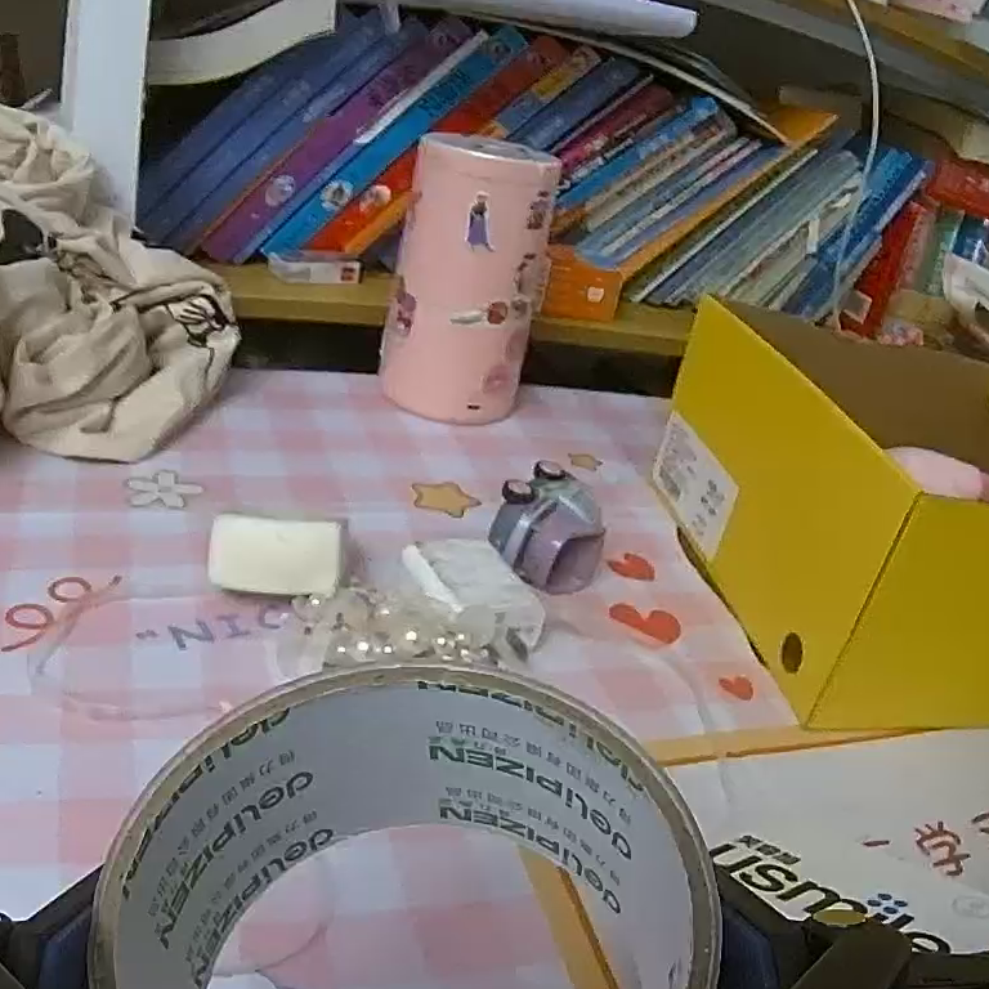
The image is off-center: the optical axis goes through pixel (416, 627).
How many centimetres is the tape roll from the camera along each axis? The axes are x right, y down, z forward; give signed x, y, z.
(-0.9, 1.7, 14.9)
